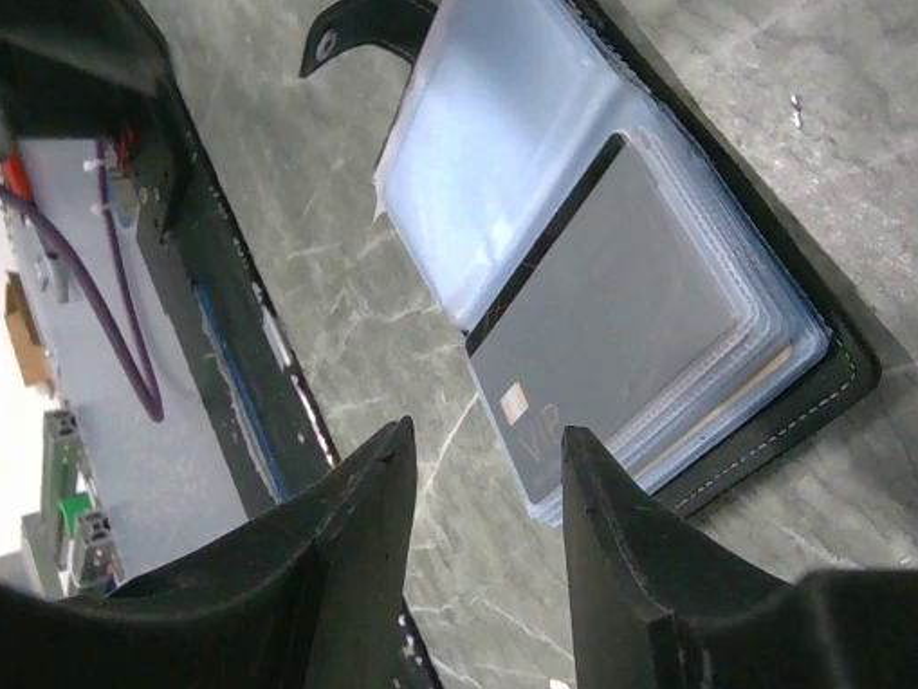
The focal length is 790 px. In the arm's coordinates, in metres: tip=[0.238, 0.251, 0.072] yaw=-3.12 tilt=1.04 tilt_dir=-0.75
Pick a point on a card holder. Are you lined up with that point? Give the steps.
Card holder: pixel (381, 18)
Where the gripper would land, going straight down: (640, 395)
Offset right in the image ≈ -0.109 m
Offset up in the image ≈ 0.093 m
Image right, in the arm's axes = (cos(yaw), sin(yaw)) = (cos(-3.12), sin(-3.12)) = (-1.000, -0.022)
Image up, in the arm's axes = (-sin(yaw), cos(yaw)) = (0.022, -1.000)
Move = offset right × image right + offset up × image up = -0.109 × (-1.000, -0.022) + 0.093 × (0.022, -1.000) = (0.111, -0.091) m
Target = tip + move = (0.238, 0.251) + (0.111, -0.091) = (0.349, 0.160) m
Distance to move = √(0.111² + (-0.091)²) = 0.144 m
Lined up (within 0.02 m)? 0.144 ≥ 0.02, so no
